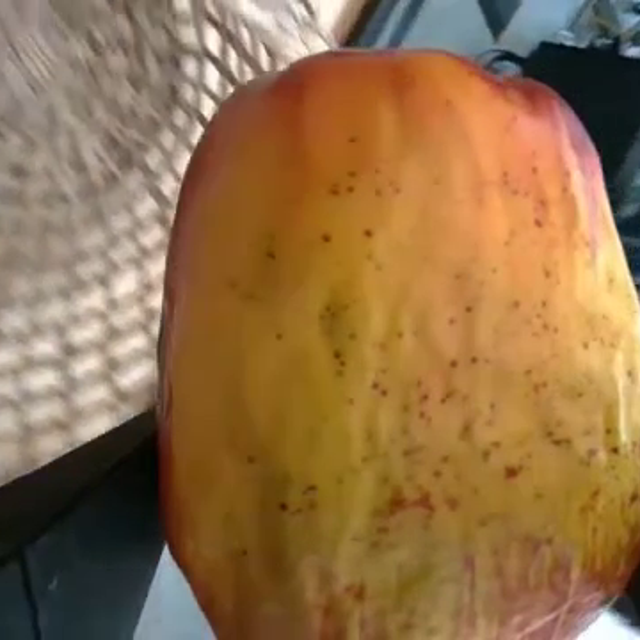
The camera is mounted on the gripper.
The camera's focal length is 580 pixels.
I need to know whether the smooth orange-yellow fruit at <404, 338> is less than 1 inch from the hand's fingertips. no
